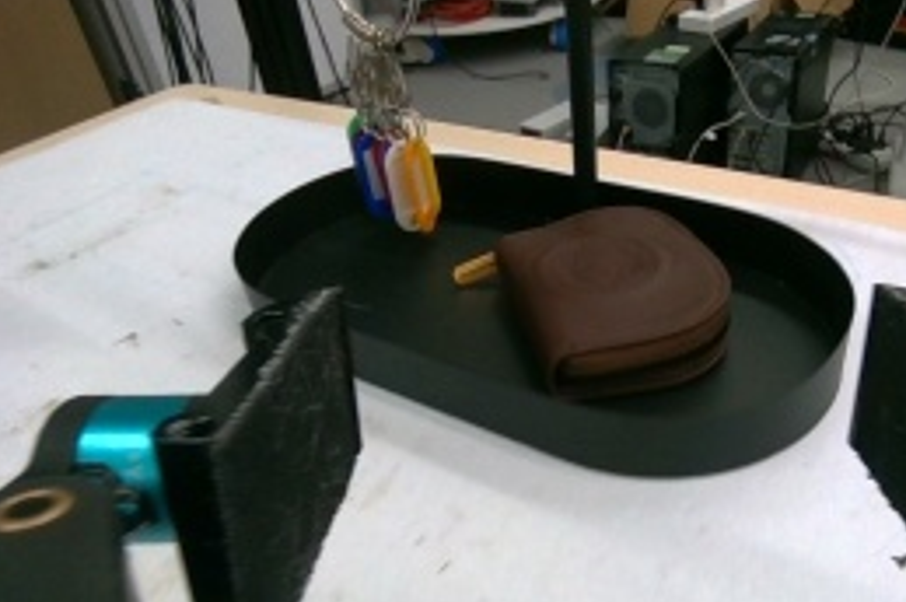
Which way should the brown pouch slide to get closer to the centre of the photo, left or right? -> left
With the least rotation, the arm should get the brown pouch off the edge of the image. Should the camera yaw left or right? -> left
